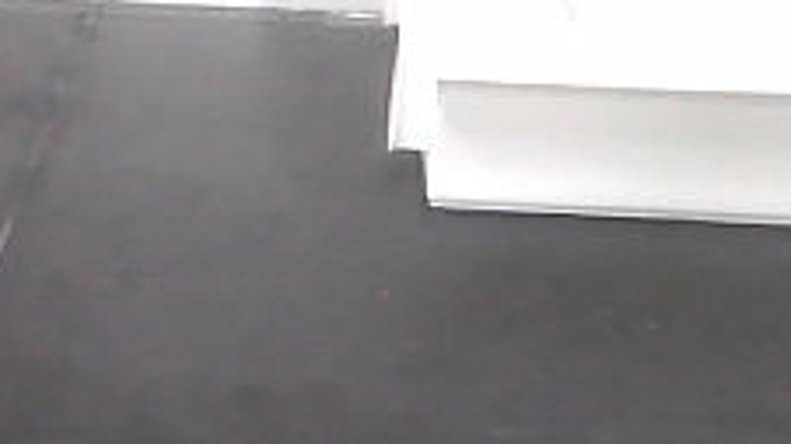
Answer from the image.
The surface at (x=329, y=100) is 0.00m above the floor.
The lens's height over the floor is 0.24m.
